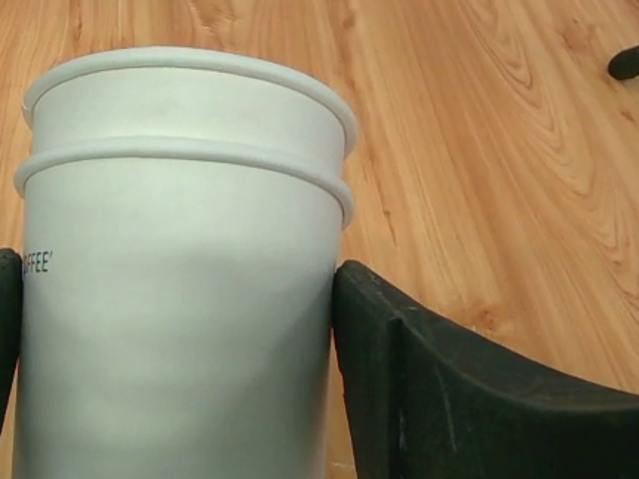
nearest to cam (the spot at (x=338, y=58)|the spot at (x=439, y=249)):
spot at (x=439, y=249)
the spot at (x=518, y=153) z-depth (centimeters):
40.0
the spot at (x=439, y=249) ↔ the spot at (x=353, y=242) distance (centimeters):
4.6
